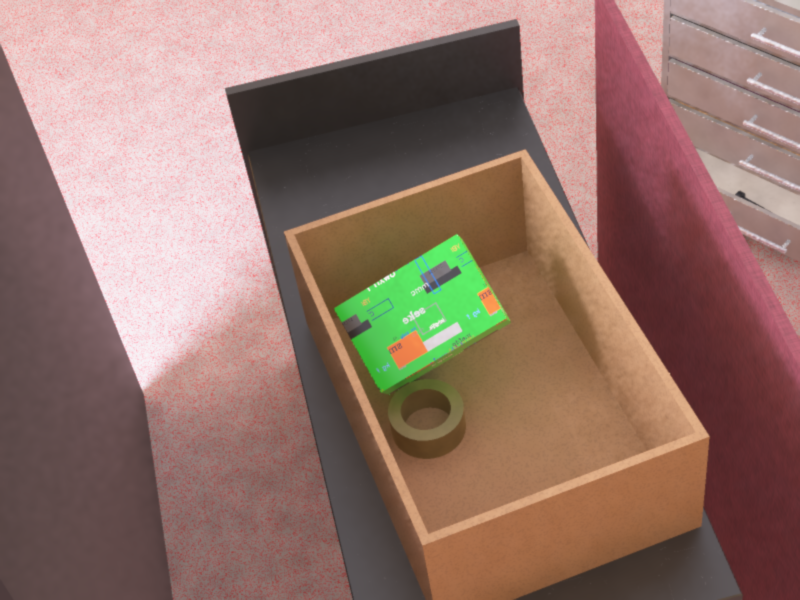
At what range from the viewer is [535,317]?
2.314 meters

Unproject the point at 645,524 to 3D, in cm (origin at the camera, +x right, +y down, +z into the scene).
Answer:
(33.6, 30.8, 197.7)

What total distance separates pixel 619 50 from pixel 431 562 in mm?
1074

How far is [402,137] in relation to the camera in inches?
103.44

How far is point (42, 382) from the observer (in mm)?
2020

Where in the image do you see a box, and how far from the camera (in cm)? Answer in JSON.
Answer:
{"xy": [422, 315], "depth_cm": 213.6}

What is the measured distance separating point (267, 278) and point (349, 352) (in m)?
1.016

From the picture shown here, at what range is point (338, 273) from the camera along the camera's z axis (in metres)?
2.287

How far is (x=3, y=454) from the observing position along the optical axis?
168.0 cm

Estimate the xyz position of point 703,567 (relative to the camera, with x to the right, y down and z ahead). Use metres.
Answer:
(0.420, 0.370, 1.995)

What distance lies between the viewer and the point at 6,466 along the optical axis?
1.680 metres

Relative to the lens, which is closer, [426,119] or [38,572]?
[38,572]

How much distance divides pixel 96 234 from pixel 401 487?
1.779 m

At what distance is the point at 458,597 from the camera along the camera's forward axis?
1.938 m

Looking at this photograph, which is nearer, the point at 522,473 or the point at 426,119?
the point at 522,473

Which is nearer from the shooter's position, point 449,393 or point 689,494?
point 689,494

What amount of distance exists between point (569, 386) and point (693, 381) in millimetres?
440

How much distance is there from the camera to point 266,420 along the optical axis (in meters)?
3.030
